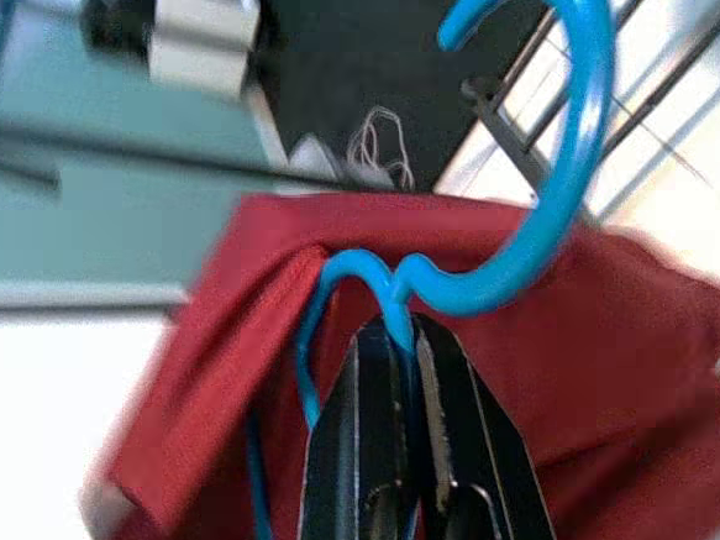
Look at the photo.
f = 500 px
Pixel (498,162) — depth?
Roughly 101.4 cm from the viewpoint.
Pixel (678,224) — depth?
Roughly 75.0 cm from the viewpoint.
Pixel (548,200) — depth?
Roughly 7.0 cm from the viewpoint.
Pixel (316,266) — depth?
Roughly 12.1 cm from the viewpoint.
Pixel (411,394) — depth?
Roughly 8.4 cm from the viewpoint.
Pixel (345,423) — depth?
Roughly 7.4 cm from the viewpoint.
